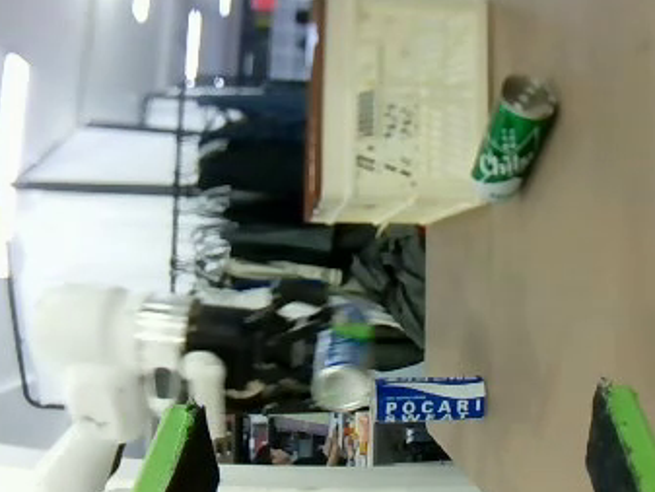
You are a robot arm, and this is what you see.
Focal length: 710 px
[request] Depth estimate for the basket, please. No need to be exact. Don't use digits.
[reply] eight hundred ten millimetres
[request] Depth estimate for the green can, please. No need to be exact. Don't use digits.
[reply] six hundred eight millimetres
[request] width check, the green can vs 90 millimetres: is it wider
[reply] nope
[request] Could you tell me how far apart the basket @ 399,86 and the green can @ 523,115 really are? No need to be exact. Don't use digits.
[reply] two hundred thirty-three millimetres
